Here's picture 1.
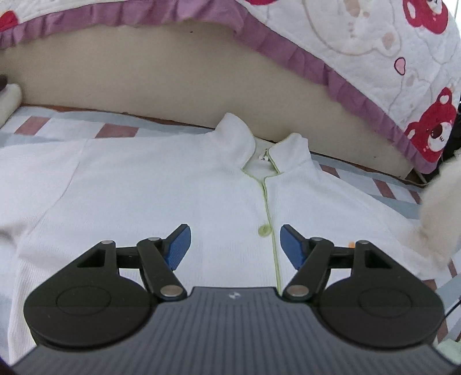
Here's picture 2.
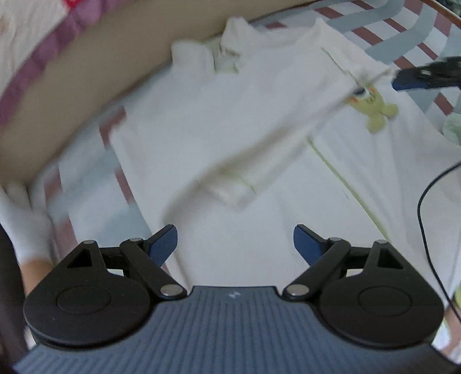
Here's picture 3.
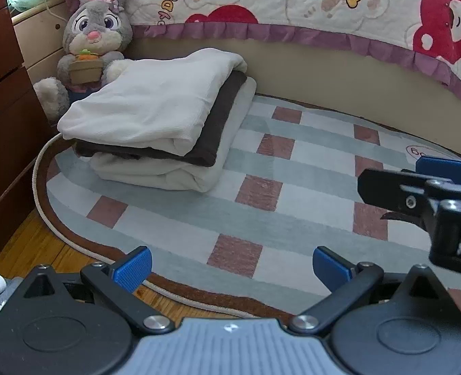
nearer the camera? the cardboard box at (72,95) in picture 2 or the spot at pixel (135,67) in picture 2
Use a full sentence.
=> Of the cardboard box at (72,95) in picture 2 and the spot at pixel (135,67) in picture 2, the shallower in depth is the cardboard box at (72,95) in picture 2.
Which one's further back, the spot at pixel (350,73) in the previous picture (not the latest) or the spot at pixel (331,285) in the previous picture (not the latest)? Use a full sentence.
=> Depth comparison of the spot at pixel (350,73) in the previous picture (not the latest) and the spot at pixel (331,285) in the previous picture (not the latest): the farther is the spot at pixel (350,73) in the previous picture (not the latest).
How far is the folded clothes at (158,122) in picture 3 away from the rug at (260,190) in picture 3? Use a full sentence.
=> Measured point to point, the folded clothes at (158,122) in picture 3 and the rug at (260,190) in picture 3 are 20.9 cm apart.
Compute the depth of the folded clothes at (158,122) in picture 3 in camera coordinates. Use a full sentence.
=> The folded clothes at (158,122) in picture 3 is at a depth of 36.0 cm.
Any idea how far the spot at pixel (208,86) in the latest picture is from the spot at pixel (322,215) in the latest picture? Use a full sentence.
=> The spot at pixel (208,86) in the latest picture and the spot at pixel (322,215) in the latest picture sit about 28.6 cm from each other.
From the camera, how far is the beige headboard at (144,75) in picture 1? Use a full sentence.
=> The depth at the beige headboard at (144,75) in picture 1 is 33.4 cm.
